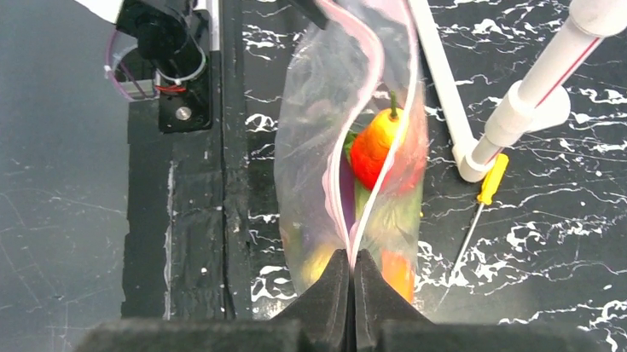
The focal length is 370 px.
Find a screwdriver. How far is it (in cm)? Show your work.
Position in the image: (490, 183)
Endpoints: (451, 274), (504, 153)
Span in pixels = sqrt((504 - 451)^2 + (274 - 153)^2) = 132 px
Real span ≈ 16.2 cm
Depth = focal length * real span / span in pixels = 370 * 16.2 / 132 = 45.4 cm
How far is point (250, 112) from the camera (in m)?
0.50
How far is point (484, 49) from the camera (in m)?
0.52
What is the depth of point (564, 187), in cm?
46.1
